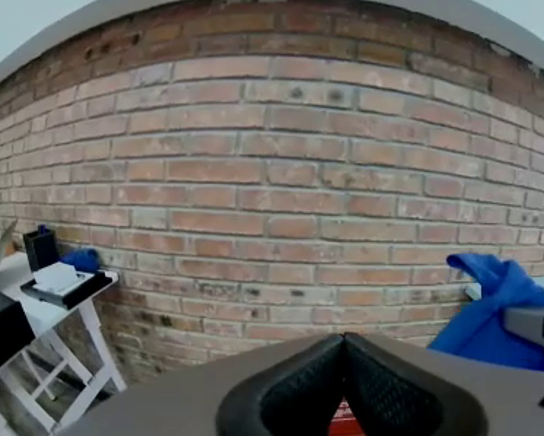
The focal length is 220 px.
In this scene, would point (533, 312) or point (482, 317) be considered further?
point (482, 317)

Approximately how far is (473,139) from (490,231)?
0.880 ft

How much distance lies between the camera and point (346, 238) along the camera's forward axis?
0.489 m

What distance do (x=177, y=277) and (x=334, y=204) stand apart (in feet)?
1.475

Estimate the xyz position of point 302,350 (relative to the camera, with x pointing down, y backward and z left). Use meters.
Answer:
(0.057, -0.086, -0.010)

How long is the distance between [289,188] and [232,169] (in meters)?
0.135

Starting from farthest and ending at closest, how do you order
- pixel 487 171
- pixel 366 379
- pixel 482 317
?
pixel 487 171, pixel 482 317, pixel 366 379

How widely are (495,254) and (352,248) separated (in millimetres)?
451

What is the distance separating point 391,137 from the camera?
16.94 inches

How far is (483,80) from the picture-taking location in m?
0.348

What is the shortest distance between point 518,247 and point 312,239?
25.61 inches

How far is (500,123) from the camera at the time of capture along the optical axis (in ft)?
1.168

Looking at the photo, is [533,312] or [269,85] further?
[269,85]

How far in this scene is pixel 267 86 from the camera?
464 millimetres

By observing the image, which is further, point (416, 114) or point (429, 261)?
point (429, 261)

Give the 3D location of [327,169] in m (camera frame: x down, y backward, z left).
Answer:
(-0.108, -0.471, -0.118)

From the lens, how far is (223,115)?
493mm

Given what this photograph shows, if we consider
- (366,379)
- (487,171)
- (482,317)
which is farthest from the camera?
(487,171)

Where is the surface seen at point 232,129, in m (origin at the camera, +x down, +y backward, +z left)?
(-0.196, -0.495, 0.093)

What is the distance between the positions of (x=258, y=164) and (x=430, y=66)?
1.564 ft

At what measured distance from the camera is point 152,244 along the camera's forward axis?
584mm

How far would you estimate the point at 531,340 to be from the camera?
8.2cm

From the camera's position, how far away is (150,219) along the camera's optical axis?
572 mm
